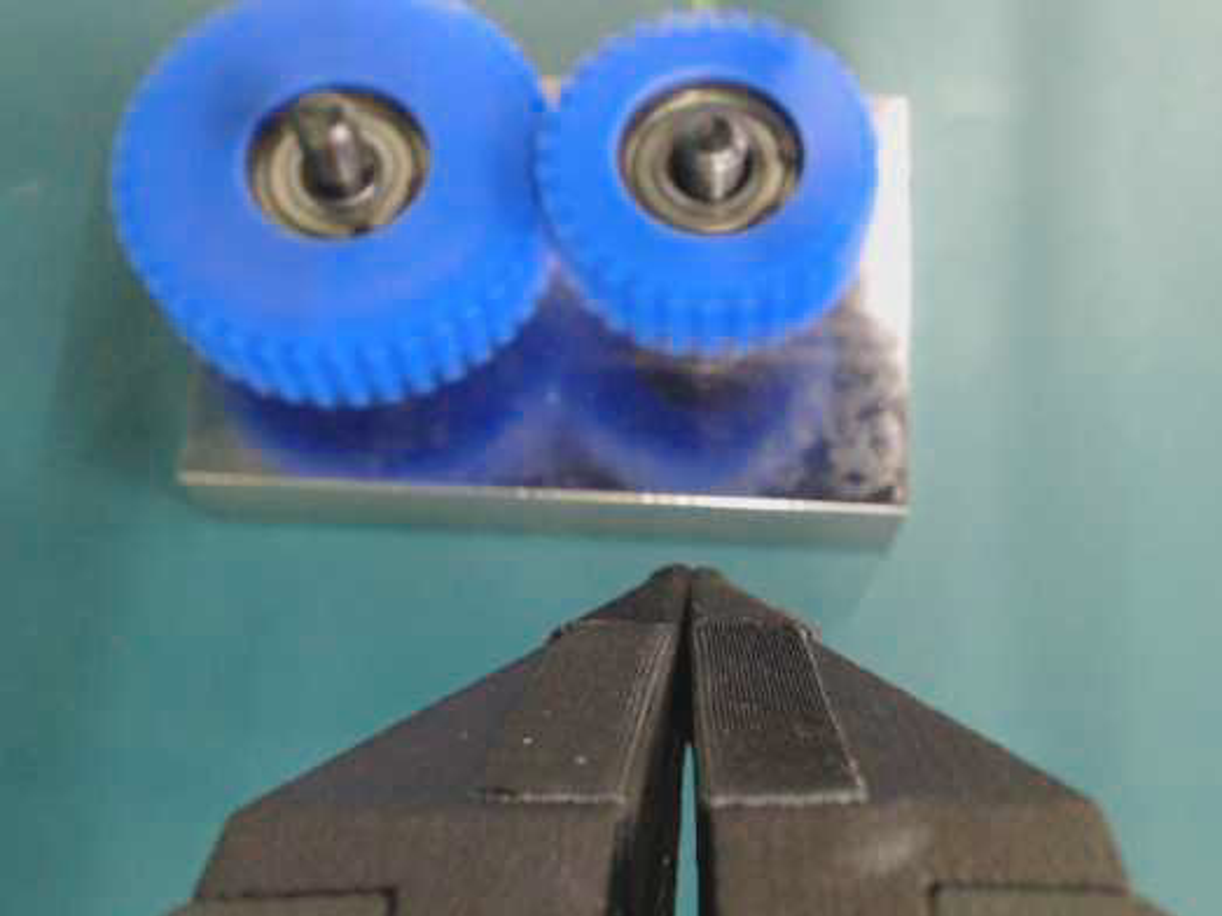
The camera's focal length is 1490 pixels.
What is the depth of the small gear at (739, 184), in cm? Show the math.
Physical size ~ 6.0 cm
Edges: (538, 184), (877, 184)
Size in the image = 877 - 538 = 339 px
Depth = focal length * physical size / size in the image = 1490 * 6.0 / 339 = 26.4 cm
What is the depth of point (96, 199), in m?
0.336
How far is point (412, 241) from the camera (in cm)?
26.4
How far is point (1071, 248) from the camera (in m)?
0.342
